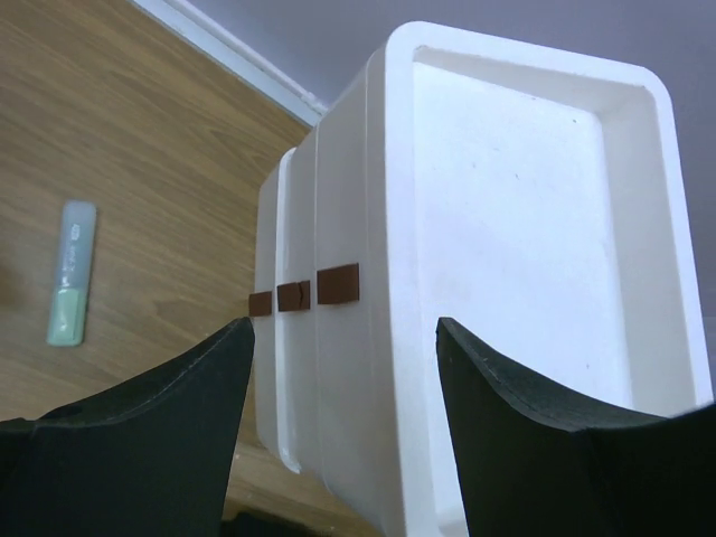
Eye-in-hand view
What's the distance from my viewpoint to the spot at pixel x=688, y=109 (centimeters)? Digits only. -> 34.5
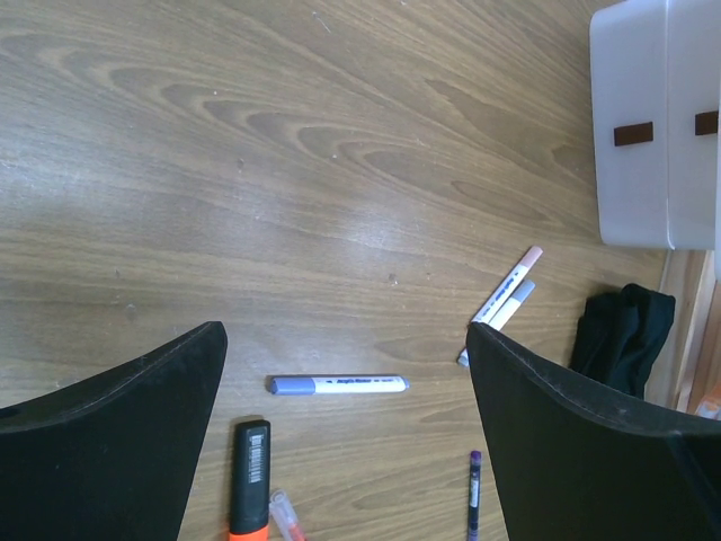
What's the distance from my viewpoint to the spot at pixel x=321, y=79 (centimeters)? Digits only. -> 30.6
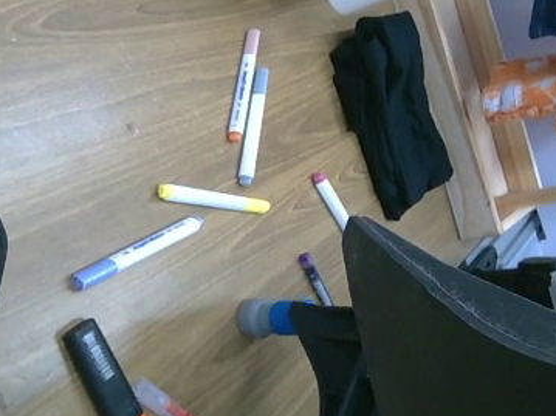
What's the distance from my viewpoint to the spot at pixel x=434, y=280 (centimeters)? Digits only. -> 10.7
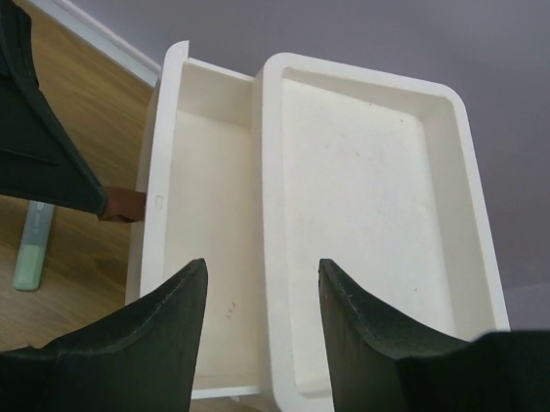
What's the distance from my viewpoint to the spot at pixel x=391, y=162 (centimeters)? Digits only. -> 34.7
